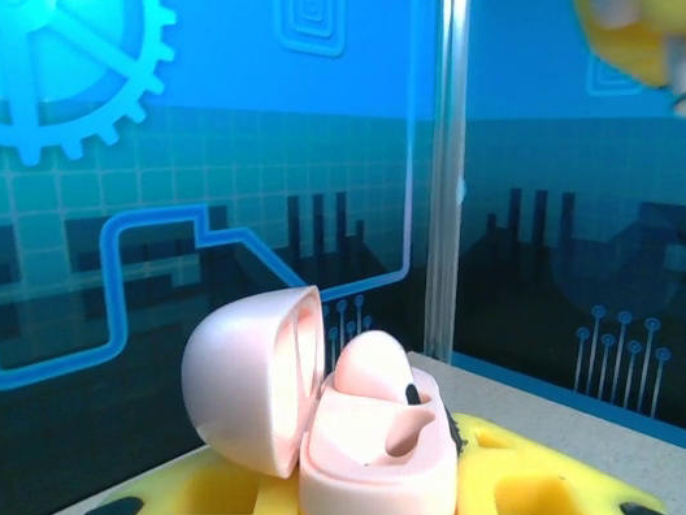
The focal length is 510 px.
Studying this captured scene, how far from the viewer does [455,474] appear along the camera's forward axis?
0.060 meters

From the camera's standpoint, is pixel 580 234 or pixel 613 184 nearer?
pixel 613 184

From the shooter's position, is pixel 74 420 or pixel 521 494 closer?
pixel 521 494

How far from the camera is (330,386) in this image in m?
0.082

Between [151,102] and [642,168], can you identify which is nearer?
[151,102]

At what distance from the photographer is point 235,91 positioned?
0.593m

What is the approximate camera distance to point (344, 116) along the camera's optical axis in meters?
0.712

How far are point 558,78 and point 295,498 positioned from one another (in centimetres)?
78.1

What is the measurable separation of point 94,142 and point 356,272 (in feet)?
1.327

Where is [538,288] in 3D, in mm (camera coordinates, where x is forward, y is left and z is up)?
(785, -311, -48)

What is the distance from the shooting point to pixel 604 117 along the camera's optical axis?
0.676 meters

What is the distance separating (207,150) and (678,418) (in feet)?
2.313

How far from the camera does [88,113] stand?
0.492 metres

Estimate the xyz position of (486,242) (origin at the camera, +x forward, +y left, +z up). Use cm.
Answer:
(84.1, -24.2, 2.5)

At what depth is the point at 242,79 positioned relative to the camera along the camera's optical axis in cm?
59.6

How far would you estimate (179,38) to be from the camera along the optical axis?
54.0 cm

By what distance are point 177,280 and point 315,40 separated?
0.349 metres

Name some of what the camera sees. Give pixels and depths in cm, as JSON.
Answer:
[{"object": "pale pink charging case", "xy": [378, 483], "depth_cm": 5.5}]
